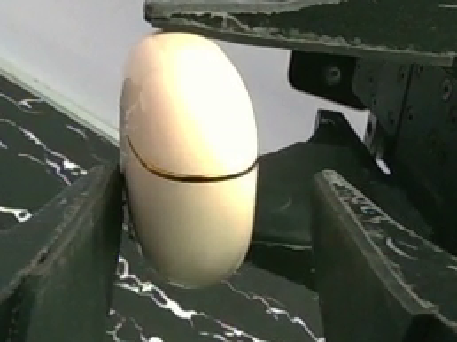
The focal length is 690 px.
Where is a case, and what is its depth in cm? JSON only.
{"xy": [186, 137], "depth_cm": 12.0}
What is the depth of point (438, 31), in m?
0.148
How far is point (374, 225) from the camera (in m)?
0.110
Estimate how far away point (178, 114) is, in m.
0.122
